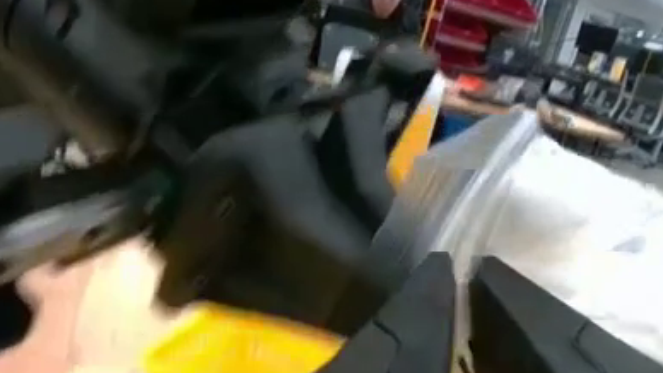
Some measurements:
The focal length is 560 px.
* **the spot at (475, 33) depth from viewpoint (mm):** 4038
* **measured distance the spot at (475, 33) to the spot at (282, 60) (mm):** 4171
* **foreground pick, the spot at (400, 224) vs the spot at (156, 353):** spot at (400, 224)
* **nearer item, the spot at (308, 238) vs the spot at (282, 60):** spot at (308, 238)
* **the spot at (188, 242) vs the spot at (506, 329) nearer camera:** spot at (506, 329)
